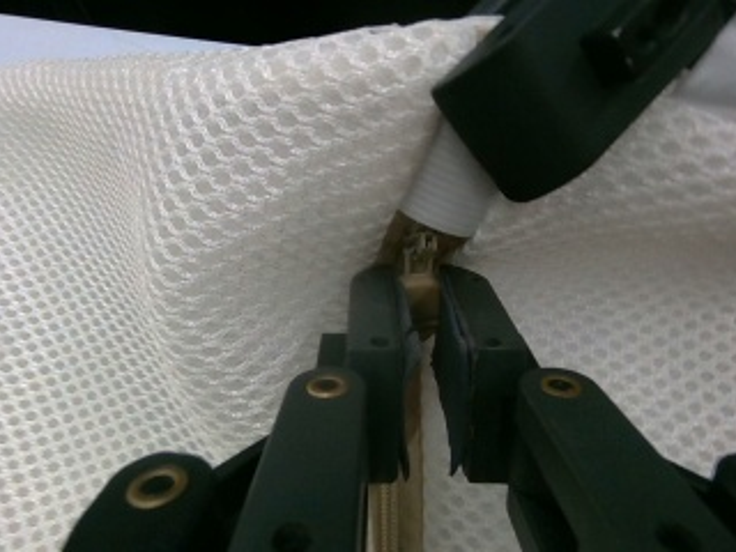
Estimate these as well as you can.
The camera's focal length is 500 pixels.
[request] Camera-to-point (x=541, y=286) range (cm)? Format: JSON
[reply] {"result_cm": 12.4}
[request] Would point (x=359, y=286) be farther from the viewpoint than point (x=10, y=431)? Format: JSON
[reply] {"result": false}
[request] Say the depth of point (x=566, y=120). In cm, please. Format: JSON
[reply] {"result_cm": 9.8}
